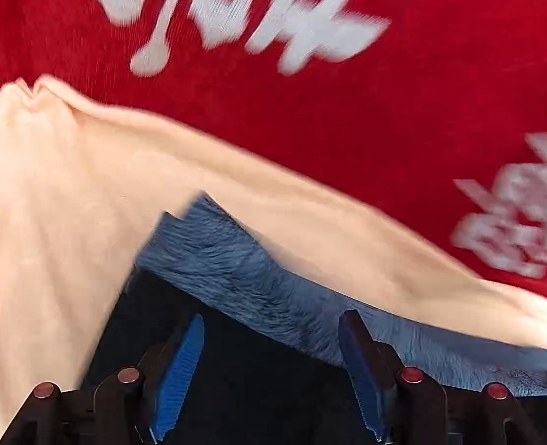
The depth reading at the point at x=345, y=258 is 22 cm.
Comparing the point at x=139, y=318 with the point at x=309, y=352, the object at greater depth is the point at x=309, y=352.
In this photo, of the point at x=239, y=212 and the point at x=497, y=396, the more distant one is the point at x=239, y=212.
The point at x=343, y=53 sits 16 cm from the camera.
